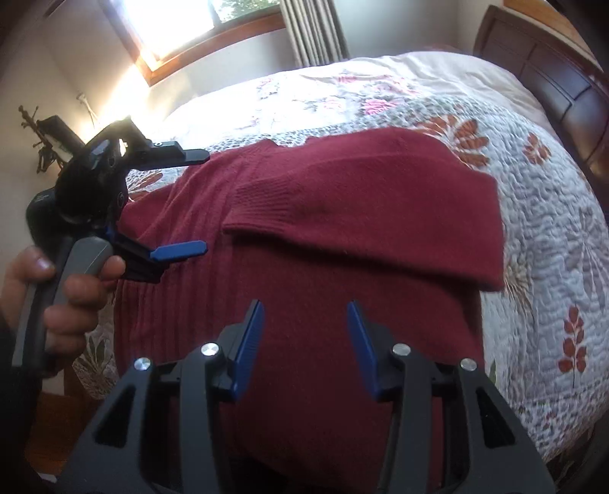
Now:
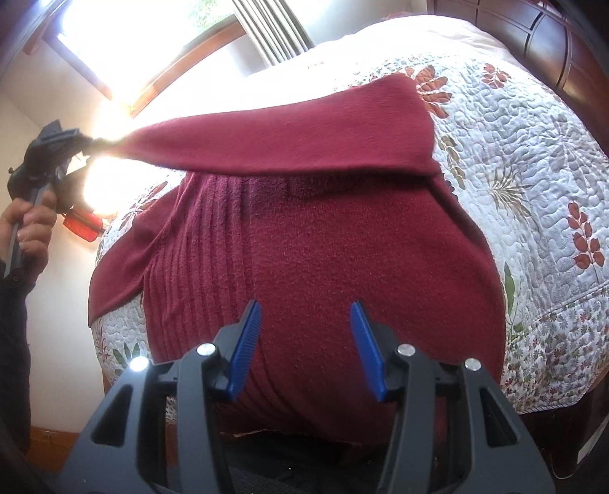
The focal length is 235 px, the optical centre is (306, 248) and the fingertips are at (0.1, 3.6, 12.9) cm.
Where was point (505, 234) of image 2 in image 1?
[501, 327]
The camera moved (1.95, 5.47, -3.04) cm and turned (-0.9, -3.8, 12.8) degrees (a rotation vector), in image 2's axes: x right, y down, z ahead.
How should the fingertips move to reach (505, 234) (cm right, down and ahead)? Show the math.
Same point in image 1: (501, 327)
Lens distortion: too large to triangulate
Estimated depth ≈ 21.5 cm
Right of the camera ≈ 25.0 cm
Down from the camera ≈ -1.8 cm
Offset = (right, down, depth) − fingertips = (25.0, -1.8, 21.5) − (0.1, 3.6, 12.9) = (24.9, -5.4, 8.6) cm
If I closed now, would that point be between the fingertips? no
